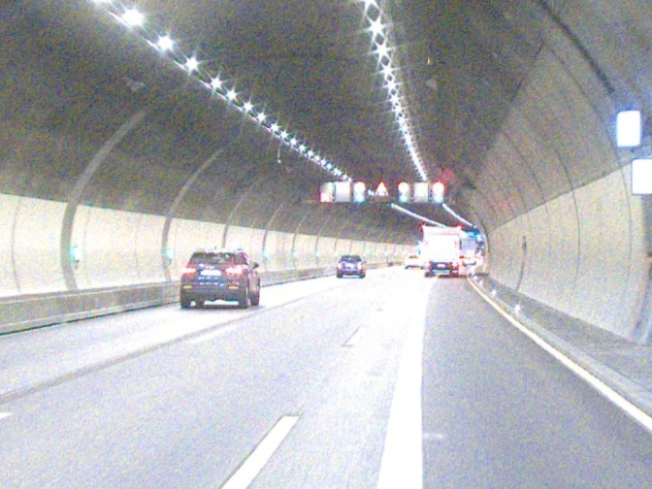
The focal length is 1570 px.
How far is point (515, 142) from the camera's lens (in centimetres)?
4791

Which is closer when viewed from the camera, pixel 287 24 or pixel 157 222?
pixel 287 24

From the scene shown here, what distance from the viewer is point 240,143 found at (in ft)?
255

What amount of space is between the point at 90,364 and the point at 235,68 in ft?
126

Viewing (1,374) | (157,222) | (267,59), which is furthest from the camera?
(157,222)

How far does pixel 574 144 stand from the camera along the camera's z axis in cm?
3497

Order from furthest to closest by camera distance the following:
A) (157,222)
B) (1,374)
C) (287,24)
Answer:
1. (157,222)
2. (287,24)
3. (1,374)

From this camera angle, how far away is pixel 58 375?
17.8 m

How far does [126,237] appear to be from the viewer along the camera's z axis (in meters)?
67.2

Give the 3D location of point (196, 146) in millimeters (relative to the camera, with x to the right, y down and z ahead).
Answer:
(-5674, -4101, 69599)

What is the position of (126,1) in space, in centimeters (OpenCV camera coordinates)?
(-510, -597, 4089)

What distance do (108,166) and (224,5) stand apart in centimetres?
1586

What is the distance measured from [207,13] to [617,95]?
2133 cm

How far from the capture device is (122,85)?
50.7 m

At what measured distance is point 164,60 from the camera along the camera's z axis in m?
50.6

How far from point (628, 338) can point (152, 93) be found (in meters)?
30.1

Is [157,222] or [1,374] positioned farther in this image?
[157,222]

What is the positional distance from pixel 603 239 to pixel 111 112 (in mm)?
23257

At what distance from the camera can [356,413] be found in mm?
14962

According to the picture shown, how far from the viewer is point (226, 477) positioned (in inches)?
408

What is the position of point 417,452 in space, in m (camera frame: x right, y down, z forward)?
(0.71, 1.53, 12.09)

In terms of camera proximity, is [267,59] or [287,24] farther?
[267,59]

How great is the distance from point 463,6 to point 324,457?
75.0ft
